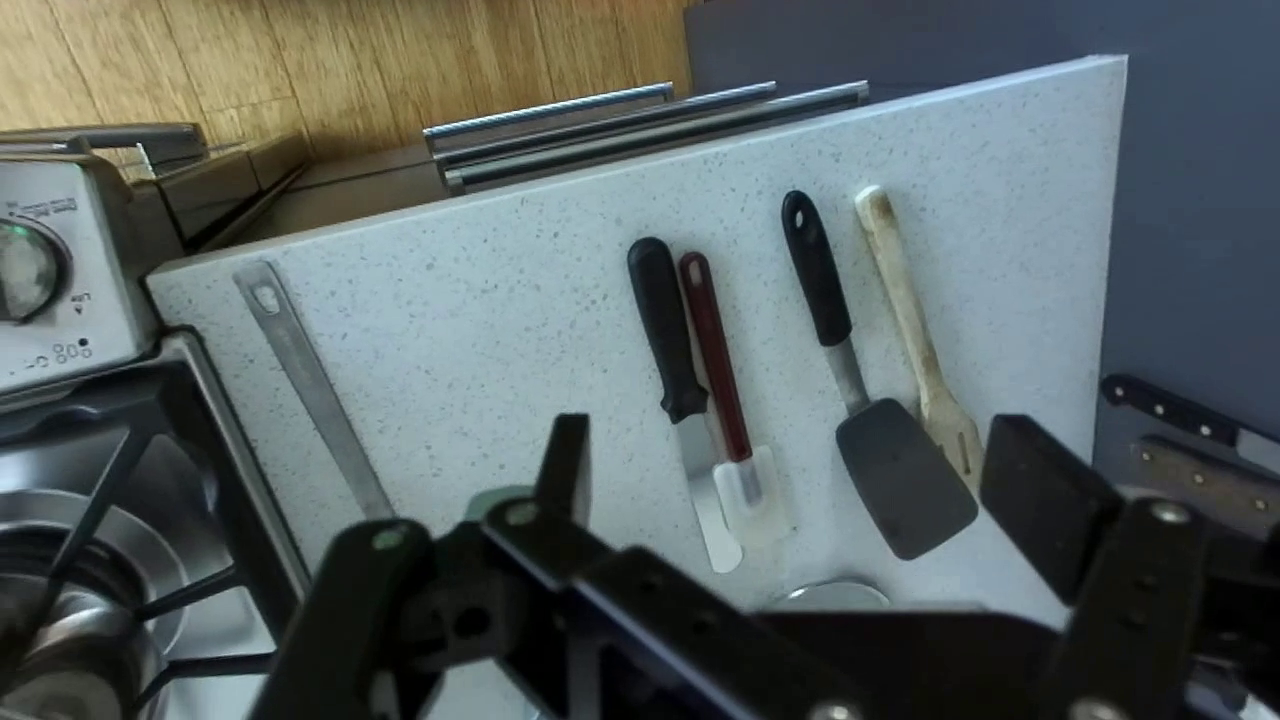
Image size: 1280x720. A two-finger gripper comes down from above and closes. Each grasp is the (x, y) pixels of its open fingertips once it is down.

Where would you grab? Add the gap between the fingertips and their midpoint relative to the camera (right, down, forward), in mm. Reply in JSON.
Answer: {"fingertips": [[634, 339], [694, 333]], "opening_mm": 43, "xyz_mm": [13, -18, 494]}

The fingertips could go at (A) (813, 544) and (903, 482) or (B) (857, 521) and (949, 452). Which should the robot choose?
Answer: B

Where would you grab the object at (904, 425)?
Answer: [[848, 503], [944, 441]]

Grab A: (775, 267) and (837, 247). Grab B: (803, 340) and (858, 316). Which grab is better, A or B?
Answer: A

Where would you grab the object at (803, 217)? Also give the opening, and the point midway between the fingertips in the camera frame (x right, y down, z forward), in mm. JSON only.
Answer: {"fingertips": [[783, 286], [840, 255]], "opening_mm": 46, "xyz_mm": [115, -64, 508]}

